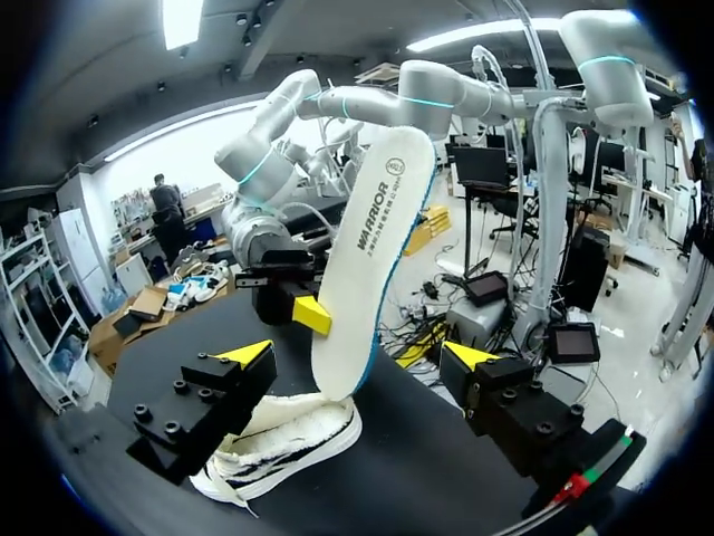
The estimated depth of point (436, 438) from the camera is 220 mm.
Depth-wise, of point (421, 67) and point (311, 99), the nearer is point (421, 67).
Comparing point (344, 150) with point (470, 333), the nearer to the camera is point (470, 333).
